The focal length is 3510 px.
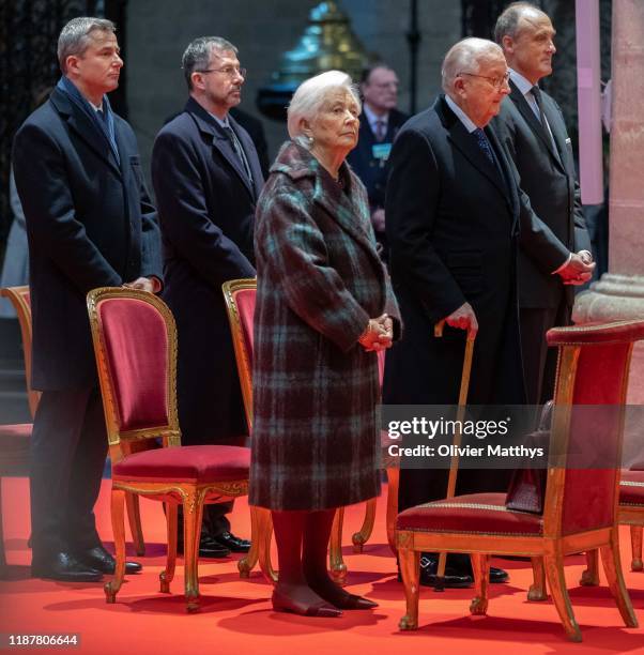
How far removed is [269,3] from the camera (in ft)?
81.5

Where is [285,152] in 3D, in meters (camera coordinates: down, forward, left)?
(-0.48, 9.68, 0.10)

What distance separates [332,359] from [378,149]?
28.8ft

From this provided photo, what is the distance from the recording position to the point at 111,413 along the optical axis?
34.7 ft

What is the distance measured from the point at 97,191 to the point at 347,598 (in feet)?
6.39

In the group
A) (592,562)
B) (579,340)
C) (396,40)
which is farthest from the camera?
(396,40)

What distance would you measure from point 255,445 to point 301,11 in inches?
607

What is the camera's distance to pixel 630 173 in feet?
44.4

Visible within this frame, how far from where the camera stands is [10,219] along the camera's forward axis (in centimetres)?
2081

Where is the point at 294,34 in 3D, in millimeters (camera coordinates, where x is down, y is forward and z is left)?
(-2069, 24797, 193)

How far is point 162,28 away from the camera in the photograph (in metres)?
24.5

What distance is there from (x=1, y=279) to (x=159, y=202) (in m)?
7.39

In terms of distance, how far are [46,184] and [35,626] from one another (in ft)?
6.61

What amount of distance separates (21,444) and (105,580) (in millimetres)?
879

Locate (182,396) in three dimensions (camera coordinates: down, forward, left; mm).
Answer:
(234, 11883, 473)

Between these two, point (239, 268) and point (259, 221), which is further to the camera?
point (239, 268)

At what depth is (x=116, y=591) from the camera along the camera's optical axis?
1009cm

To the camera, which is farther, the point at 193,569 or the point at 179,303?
the point at 179,303

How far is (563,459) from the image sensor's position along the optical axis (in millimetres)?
9141

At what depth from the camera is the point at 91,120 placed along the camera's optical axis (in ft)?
36.7

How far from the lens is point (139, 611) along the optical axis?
9.87 metres

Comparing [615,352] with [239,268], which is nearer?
[615,352]

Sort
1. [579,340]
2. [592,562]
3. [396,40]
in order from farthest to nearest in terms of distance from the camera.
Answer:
1. [396,40]
2. [592,562]
3. [579,340]
